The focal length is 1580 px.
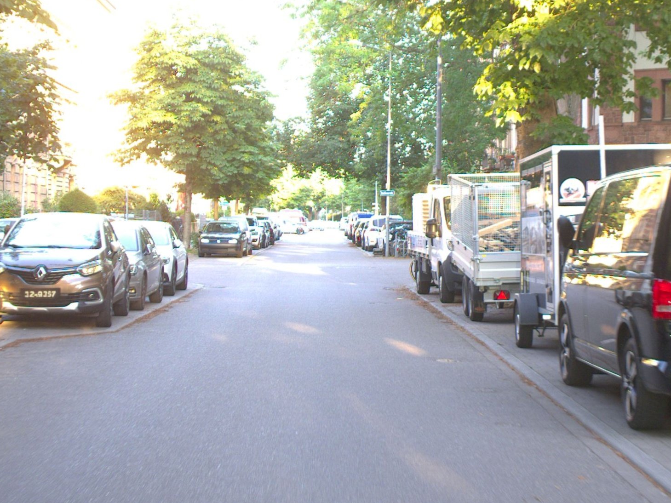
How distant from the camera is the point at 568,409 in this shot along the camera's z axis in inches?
514

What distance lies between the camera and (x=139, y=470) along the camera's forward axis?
31.8ft

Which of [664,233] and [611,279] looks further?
[611,279]

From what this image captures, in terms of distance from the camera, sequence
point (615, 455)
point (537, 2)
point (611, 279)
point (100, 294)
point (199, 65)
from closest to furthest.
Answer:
point (615, 455) → point (611, 279) → point (100, 294) → point (537, 2) → point (199, 65)

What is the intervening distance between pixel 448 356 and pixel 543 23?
9087 mm

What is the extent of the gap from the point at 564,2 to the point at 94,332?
1002cm

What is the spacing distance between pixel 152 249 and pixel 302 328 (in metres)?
5.73

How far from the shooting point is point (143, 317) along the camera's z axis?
79.2ft

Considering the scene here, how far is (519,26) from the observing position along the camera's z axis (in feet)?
95.5

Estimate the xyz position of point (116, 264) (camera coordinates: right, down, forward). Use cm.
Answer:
(-299, 18, 2149)

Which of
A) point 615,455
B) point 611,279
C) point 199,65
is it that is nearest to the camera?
point 615,455

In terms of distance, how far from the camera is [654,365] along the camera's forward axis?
35.9ft

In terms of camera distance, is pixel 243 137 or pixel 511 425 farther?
pixel 243 137

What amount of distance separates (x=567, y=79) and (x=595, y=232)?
40.7ft

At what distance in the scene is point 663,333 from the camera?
10.7m

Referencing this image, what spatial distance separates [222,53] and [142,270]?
1527 inches

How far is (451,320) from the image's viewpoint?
24240 millimetres

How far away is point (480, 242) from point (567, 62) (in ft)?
11.2

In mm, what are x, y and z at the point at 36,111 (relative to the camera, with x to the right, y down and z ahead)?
(-5415, -2527, 28533)

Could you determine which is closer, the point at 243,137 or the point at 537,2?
the point at 537,2

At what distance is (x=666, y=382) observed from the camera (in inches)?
423

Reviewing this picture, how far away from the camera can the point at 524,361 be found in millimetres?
16921

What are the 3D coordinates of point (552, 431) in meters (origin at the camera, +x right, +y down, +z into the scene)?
(1.61, 1.32, 11.68)
